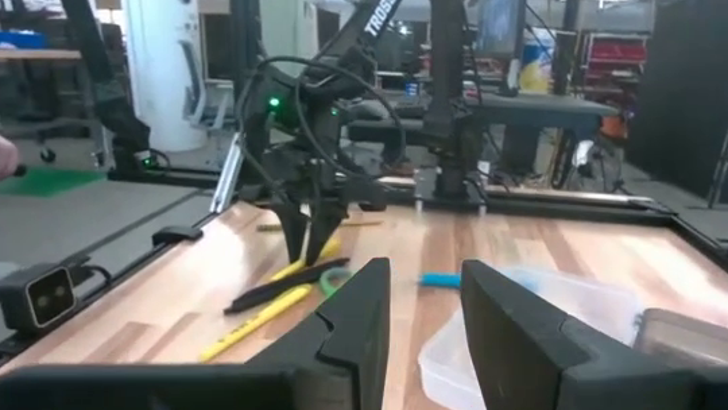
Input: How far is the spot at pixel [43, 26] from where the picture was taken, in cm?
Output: 379.8 cm
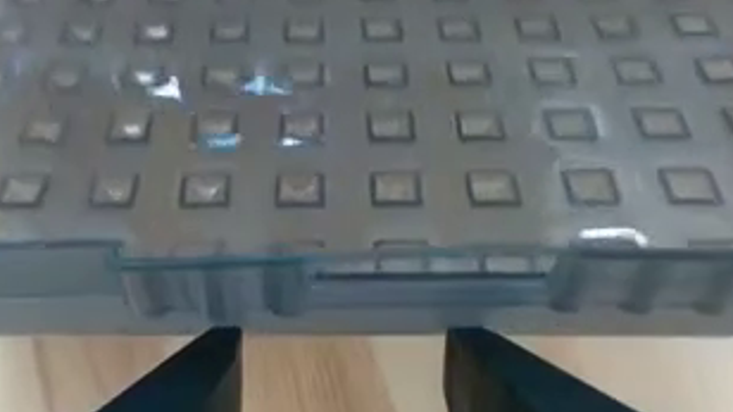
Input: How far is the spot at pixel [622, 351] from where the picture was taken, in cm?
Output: 19.1 cm
